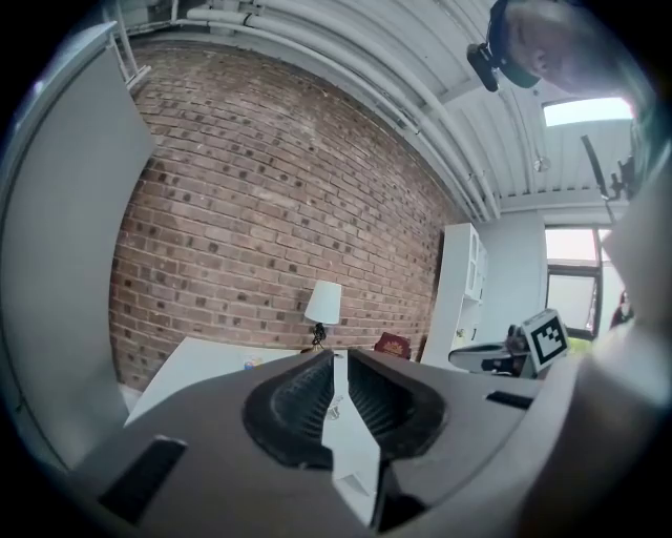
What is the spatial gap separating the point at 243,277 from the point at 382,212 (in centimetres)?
91.7

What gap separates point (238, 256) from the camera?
616 millimetres

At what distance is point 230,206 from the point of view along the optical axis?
1.922ft

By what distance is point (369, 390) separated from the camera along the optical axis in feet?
0.258

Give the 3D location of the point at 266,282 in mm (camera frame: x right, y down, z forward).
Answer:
(-321, 64, 679)

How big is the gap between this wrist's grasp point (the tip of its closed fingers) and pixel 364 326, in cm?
93.7

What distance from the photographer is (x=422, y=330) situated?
133.5cm

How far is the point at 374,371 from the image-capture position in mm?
75

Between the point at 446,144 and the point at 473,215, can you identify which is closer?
the point at 446,144

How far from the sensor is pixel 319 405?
0.082 meters

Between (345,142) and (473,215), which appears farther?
(473,215)

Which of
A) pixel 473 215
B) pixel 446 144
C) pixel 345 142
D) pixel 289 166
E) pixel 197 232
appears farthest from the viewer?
pixel 473 215

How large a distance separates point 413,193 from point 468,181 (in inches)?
35.23

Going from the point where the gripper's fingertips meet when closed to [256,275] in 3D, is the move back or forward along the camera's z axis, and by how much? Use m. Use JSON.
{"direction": "forward", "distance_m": 0.547}

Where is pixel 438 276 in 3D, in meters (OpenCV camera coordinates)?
(1.020, 0.088, 1.428)

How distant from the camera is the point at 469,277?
122.2 centimetres

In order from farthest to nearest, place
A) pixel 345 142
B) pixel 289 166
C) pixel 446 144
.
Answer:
pixel 446 144
pixel 345 142
pixel 289 166

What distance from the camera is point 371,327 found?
3.282 feet

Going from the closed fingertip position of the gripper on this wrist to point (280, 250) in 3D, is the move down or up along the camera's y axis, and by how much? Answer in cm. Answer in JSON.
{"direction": "up", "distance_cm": 13.5}

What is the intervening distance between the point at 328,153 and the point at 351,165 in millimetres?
162

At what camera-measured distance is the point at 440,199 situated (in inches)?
57.21

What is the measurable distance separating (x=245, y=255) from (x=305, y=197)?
40.7 centimetres

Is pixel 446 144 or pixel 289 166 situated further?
pixel 446 144

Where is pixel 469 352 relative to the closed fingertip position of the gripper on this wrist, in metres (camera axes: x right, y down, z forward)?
(0.215, 0.088, 0.089)

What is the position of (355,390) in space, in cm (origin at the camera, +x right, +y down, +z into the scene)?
(1.3, 8.5, 9.4)

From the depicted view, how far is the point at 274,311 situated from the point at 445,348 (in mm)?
1382

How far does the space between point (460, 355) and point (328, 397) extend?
25.0 centimetres
